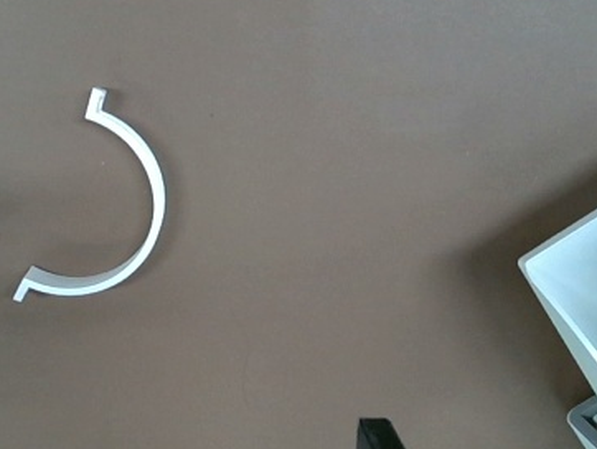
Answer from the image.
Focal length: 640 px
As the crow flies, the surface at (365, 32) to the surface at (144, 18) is 18.0 cm.
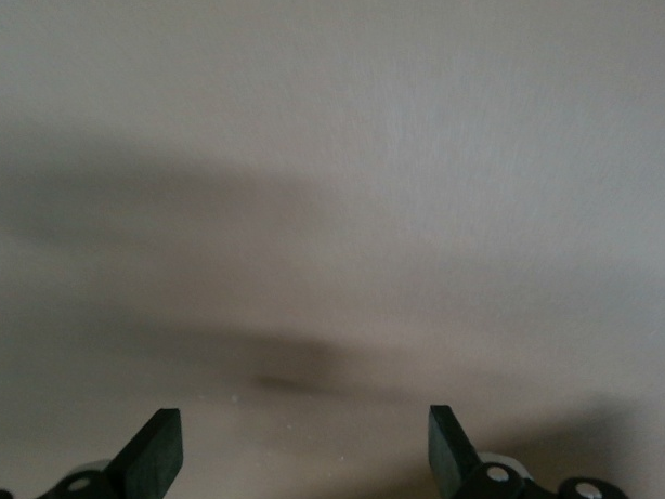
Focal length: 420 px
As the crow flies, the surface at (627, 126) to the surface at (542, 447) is 17.3 cm.
